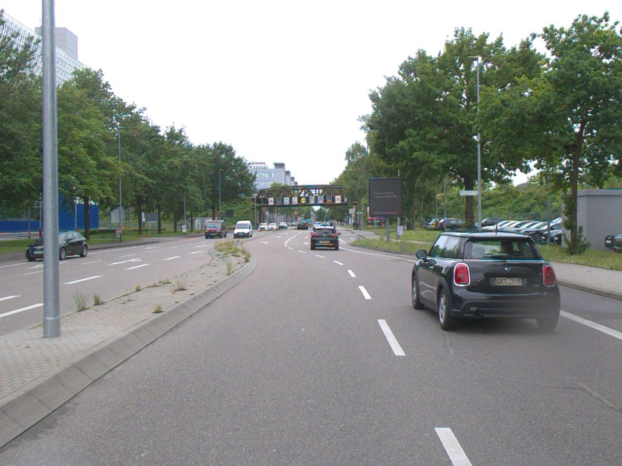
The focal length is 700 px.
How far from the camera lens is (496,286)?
30.1 feet

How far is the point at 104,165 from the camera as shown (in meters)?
62.6

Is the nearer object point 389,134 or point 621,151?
point 621,151

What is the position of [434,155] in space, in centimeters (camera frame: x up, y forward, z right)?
(442, 4140, 735)

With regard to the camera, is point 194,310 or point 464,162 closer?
point 194,310

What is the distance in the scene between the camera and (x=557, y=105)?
24.5m

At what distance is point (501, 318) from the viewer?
9159 millimetres

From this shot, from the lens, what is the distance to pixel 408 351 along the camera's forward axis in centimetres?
840

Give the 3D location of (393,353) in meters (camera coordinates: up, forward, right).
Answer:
(-1.34, 8.12, 0.96)

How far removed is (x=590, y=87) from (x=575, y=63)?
102 centimetres

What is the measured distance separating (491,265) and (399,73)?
42942 millimetres

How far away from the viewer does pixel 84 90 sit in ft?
223

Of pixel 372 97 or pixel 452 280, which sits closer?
pixel 452 280

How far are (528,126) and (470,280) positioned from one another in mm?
17837

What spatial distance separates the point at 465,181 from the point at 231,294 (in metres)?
35.4

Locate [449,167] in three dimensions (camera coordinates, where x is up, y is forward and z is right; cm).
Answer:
(430, 4809, 958)

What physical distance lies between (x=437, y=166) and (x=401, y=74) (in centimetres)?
611

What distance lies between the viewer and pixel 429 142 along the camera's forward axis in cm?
5204

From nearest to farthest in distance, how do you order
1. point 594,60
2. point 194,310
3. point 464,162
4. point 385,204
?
point 194,310 < point 594,60 < point 464,162 < point 385,204

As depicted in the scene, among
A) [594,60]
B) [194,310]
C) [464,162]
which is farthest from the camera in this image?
[464,162]

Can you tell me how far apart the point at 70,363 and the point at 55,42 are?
12.3 ft

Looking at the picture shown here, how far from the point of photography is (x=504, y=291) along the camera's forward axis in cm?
918

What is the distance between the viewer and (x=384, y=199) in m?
51.1
